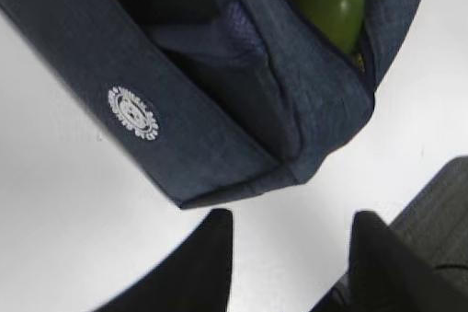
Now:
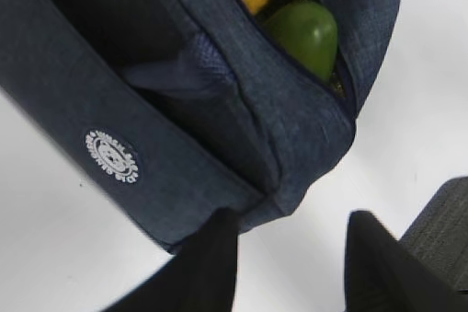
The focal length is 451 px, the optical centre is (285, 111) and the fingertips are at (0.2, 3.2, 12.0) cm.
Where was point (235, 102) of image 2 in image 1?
[264, 74]
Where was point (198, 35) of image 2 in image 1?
[232, 4]
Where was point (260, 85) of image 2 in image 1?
[289, 57]
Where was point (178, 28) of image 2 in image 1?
out of view
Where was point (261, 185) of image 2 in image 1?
[278, 152]
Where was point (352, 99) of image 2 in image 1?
[372, 74]
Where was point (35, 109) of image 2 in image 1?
[58, 59]
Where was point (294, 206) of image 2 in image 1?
[309, 176]
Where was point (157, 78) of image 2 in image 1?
[186, 42]
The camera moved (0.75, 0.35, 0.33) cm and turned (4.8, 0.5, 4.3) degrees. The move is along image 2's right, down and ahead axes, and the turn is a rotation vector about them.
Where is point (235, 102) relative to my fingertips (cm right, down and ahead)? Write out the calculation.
Match in image 1: (264, 74)
Lens distortion: small
Without the rotation = (264, 74) rotated by (-4.8, -0.5, -4.3) degrees = (259, 114)
Disparity in x = 259 - 235 = 24 px
Pixels from centre = 259 - 285 = -26 px
Depth = (focal length * move right - pixels from centre * move ahead) / disparity = (451 * 0.75 - (-26) * 0.33) / 24 = (338.25 - (-8.58)) / 24 = 346.83 / 24 = 14.5 cm
Right of the camera = (x - centre x) * depth / focal length = (235 - 285) * 14.5 / 451 = -1.6 cm
Down from the camera = (y - centre y) * depth / focal length = (102 - 111) * 14.5 / 451 = -0.3 cm
From the fingertips = (right, down, depth) - fingertips = (-1.6, -0.3, 14.5) - (0.2, 3.2, 12.0) = (-1.8, -3.5, 2.5) cm
Would the fingertips close on that exact spot? no
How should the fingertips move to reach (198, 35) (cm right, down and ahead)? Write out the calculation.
Match in image 1: (232, 4)
Lens distortion: small
Without the rotation = (232, 4) rotated by (-4.8, -0.5, -4.3) degrees = (223, 47)
Disparity in x = 223 - 198 = 25 px
Pixels from centre = 223 - 285 = -62 px
Depth = (focal length * move right - pixels from centre * move ahead) / disparity = (451 * 0.75 - (-62) * 0.33) / 25 = (338.25 - (-20.46)) / 25 = 358.71 / 25 = 14.3 cm
Right of the camera = (x - centre x) * depth / focal length = (198 - 285) * 14.3 / 451 = -2.8 cm
Down from the camera = (y - centre y) * depth / focal length = (35 - 111) * 14.3 / 451 = -2.4 cm
From the fingertips = (right, down, depth) - fingertips = (-2.8, -2.4, 14.3) - (0.2, 3.2, 12.0) = (-3.0, -5.6, 2.3) cm
Would the fingertips close on that exact spot? no
